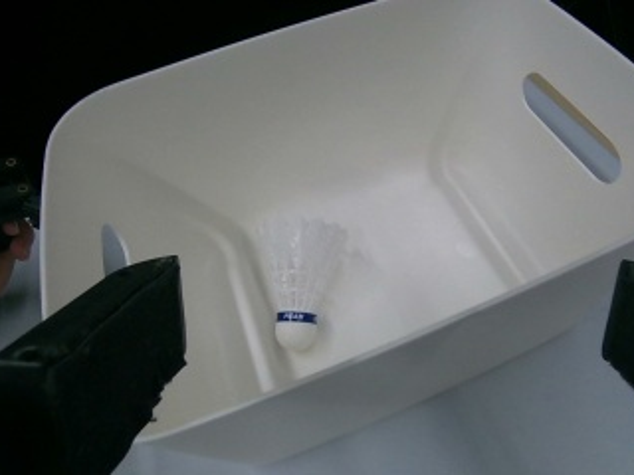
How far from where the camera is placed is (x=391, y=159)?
339 mm

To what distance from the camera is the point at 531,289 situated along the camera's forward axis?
0.14 metres

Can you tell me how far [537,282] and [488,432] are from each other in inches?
5.72

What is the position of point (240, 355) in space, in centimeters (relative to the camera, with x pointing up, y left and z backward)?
(-7.7, 4.9, -28.7)

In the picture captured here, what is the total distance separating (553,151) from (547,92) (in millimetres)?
162

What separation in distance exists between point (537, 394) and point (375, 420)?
0.10 meters

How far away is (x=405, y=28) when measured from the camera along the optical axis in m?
0.26

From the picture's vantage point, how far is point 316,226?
10.60 inches

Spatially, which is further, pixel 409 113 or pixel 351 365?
pixel 409 113

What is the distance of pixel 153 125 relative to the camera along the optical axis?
0.790 feet

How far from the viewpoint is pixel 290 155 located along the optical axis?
30.3 cm

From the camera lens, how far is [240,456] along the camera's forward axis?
198 mm

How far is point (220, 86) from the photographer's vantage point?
0.24 m

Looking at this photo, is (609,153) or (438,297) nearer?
(438,297)

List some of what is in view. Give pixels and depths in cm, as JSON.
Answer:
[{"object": "shuttlecock", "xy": [298, 276], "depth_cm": 27.2}]

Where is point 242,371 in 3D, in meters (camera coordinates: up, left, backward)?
(-0.086, 0.047, -0.280)

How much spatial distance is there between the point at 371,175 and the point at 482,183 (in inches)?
3.37

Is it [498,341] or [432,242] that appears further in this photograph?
[432,242]
